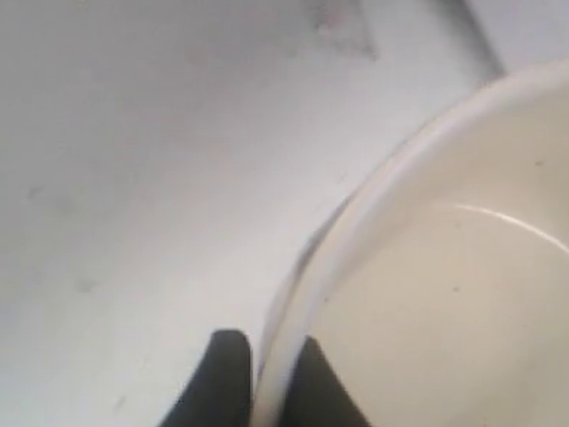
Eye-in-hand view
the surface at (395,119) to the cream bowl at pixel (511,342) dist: 11.1 centimetres.
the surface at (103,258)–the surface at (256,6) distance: 9.0 centimetres.
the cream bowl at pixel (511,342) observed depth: 15.2 centimetres.
